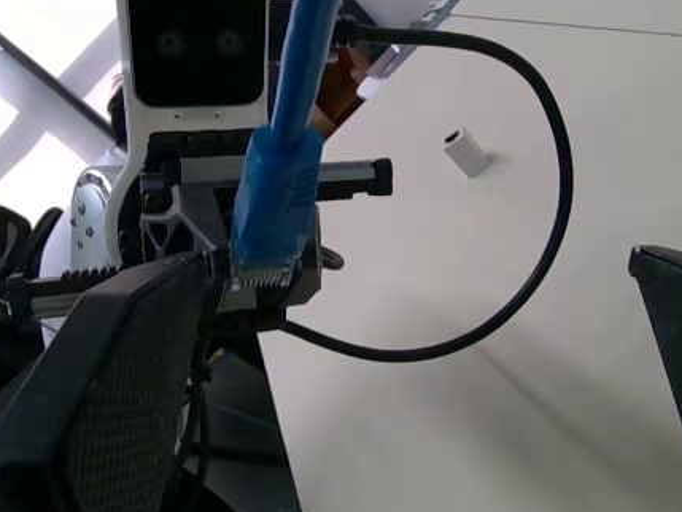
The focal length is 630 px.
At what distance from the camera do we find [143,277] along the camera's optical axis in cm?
8.7

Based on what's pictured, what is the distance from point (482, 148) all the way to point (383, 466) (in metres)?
0.259

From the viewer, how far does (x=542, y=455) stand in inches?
11.61

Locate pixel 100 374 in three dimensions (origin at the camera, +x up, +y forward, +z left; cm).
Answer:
(-1.2, 6.5, 2.4)

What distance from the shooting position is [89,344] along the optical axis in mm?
69

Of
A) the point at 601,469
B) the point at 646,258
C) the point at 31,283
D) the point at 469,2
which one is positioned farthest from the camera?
the point at 469,2

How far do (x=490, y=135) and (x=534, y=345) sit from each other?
0.218 m

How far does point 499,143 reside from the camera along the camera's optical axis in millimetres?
479

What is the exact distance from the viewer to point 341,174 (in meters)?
0.188

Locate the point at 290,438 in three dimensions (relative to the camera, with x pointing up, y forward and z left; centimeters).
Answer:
(-12.3, 43.6, 3.4)

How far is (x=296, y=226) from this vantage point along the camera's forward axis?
4.28 inches

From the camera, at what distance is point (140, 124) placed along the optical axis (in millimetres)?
190

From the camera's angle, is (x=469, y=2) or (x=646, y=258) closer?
(x=646, y=258)

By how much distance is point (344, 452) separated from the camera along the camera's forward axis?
38.9 centimetres

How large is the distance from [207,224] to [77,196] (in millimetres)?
155

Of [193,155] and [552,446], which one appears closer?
[193,155]

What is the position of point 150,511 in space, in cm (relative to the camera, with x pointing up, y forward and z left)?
(-3.1, 7.9, 2.3)

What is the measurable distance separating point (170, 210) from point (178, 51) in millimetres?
48

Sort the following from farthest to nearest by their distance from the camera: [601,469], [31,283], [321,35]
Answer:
[601,469]
[31,283]
[321,35]

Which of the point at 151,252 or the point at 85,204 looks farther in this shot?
the point at 85,204

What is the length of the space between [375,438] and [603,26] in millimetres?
359

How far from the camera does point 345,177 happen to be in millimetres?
188

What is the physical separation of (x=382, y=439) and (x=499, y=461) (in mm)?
84
